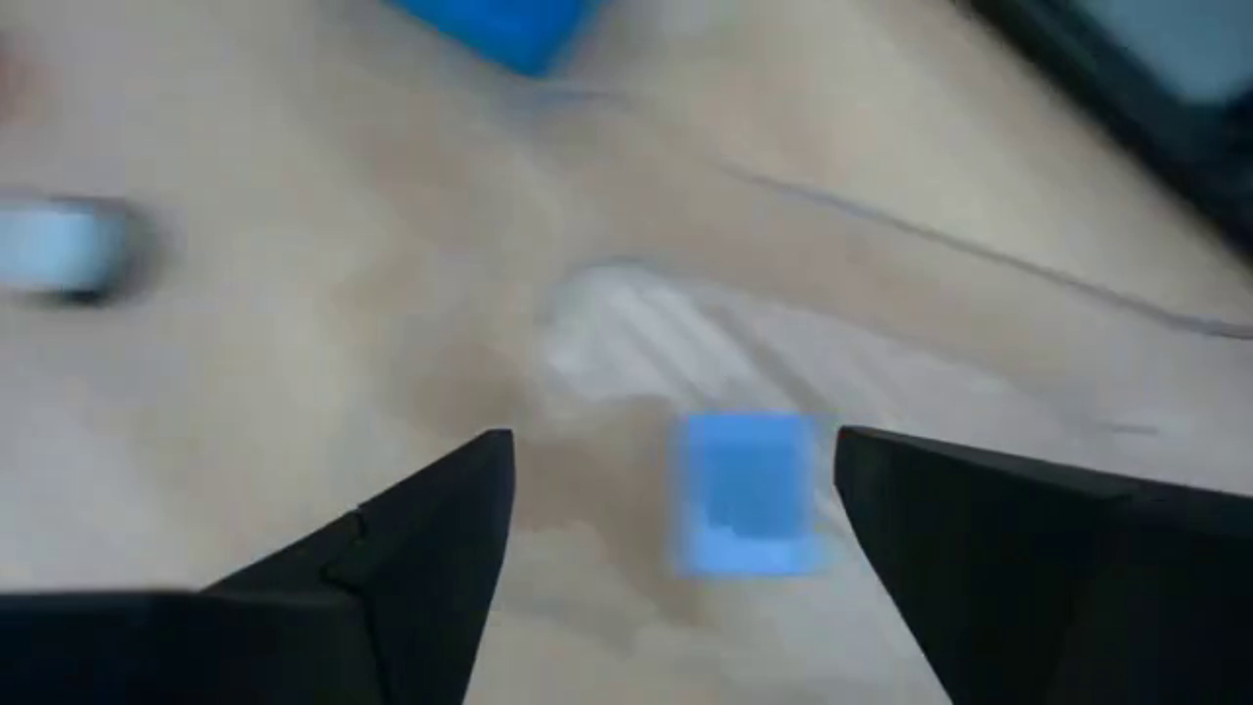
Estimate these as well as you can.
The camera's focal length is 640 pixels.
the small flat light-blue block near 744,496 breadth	2.1 in
